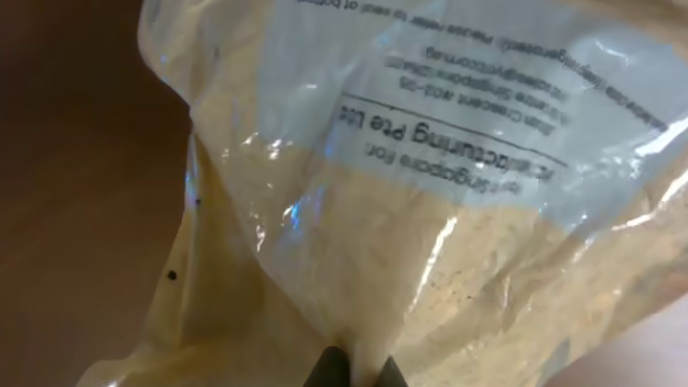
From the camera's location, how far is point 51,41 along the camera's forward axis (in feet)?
0.799

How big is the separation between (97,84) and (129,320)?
0.137m

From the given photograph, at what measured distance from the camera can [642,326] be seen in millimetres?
245

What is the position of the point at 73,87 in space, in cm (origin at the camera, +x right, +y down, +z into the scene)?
(-14.5, -5.7, 24.7)

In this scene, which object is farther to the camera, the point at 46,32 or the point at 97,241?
the point at 97,241

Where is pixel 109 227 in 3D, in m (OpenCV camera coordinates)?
(-0.134, 0.019, 0.262)

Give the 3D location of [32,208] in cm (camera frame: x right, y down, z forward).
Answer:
(-17.9, 0.9, 26.4)

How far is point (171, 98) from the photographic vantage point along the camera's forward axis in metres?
0.243

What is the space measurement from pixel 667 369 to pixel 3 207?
0.393m

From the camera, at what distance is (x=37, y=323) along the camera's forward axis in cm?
27.9

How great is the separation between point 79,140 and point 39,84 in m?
0.035

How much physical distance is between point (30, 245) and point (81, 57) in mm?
115

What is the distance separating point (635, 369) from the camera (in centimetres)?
25.0

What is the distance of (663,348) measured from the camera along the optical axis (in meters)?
0.246

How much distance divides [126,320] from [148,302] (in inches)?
0.80

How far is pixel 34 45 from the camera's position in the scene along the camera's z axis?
0.803ft

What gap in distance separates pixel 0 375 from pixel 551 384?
34.2 cm

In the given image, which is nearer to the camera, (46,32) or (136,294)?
(46,32)

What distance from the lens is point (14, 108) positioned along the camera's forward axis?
25.3 cm

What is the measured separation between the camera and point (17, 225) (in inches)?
10.52
